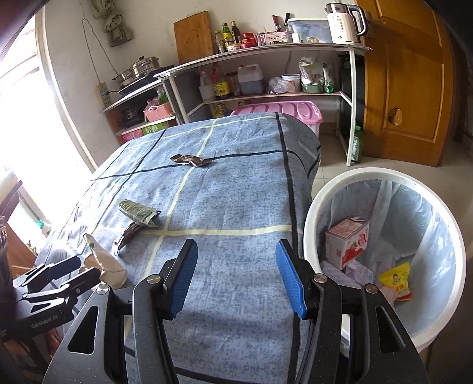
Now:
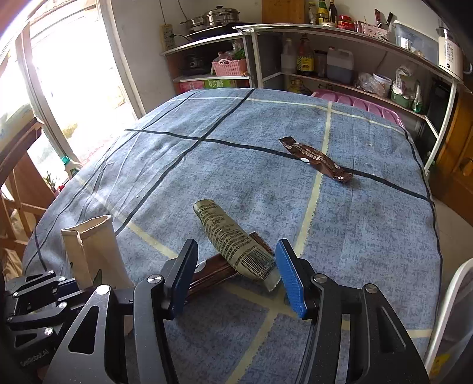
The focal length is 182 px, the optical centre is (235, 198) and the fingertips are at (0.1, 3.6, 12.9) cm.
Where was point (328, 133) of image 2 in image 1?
[205, 142]
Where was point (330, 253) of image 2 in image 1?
[189, 200]
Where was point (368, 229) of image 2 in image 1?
[215, 183]
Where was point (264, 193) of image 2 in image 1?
[160, 187]
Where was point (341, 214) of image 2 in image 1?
[198, 182]
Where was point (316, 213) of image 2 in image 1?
[184, 186]
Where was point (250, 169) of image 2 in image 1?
[155, 179]
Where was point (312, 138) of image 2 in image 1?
[193, 150]
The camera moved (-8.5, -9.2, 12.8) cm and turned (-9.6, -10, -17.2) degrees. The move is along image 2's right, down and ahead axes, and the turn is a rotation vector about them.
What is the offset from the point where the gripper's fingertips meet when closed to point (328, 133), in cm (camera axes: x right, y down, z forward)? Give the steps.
Same point in image 1: (205, 142)
Lens distortion: too large to triangulate
Depth by eye ≈ 22.3 cm
Right of the camera ≈ 13.2 cm
Down from the camera ≈ -9.4 cm
Offset = (right, down, depth) - fingertips = (13.2, -9.4, 22.3) - (0.1, 3.6, 12.9) = (13.1, -13.0, 9.4) cm
Between the fingers? no
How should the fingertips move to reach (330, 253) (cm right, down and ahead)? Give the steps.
Same point in image 1: (189, 200)
Lens distortion: too large to triangulate
Depth by eye ≈ 12.1 cm
Right of the camera ≈ 7.3 cm
Down from the camera ≈ 4.2 cm
Offset = (right, down, depth) - fingertips = (7.3, 4.2, 12.1) - (0.1, 3.6, 12.9) = (7.2, 0.6, -0.8) cm
Between the fingers? no
